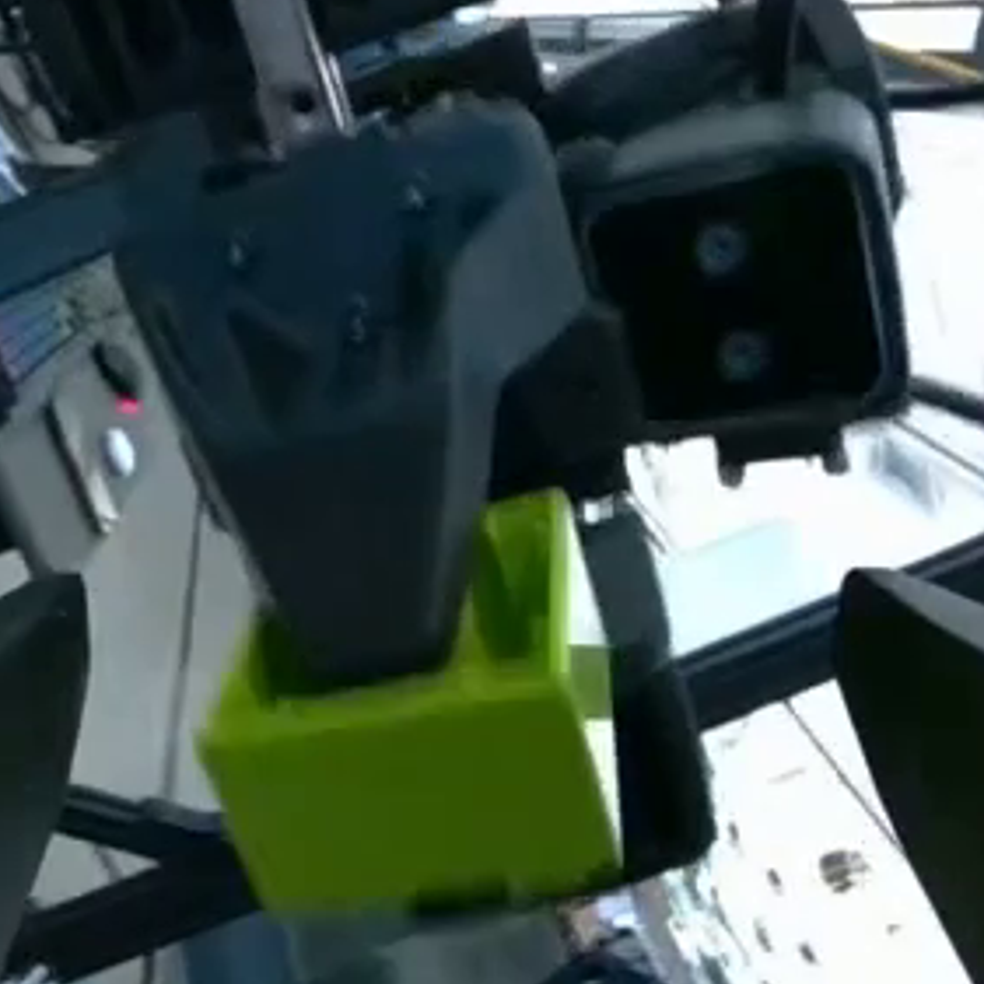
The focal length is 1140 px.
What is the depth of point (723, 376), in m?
0.190
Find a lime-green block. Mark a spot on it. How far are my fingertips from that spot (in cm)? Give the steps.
Where the fingertips would meet: at (475, 615), depth ≈ 11.0 cm
Lime-green block: at (418, 789), depth ≈ 9.7 cm
Forward = object depth − fingertip depth = 9.7 − 11.0 = -1.3 cm
Right of the fingertips ≈ -0.6 cm
Down from the fingertips ≈ 1.3 cm
Distance = √(forward² + right² + down²) = √((-1.3)² + (-0.6)² + 1.3²) = 1.9 cm
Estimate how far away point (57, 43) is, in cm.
15.5
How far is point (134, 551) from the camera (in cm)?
453.0
